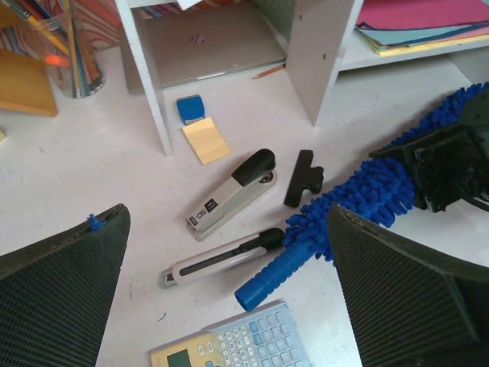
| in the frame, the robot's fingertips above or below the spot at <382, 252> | above |
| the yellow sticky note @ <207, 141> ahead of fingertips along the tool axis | 27.8 centimeters |
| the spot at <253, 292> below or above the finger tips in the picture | below |
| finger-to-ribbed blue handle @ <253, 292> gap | 19.7 centimeters |
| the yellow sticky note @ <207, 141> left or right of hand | left |
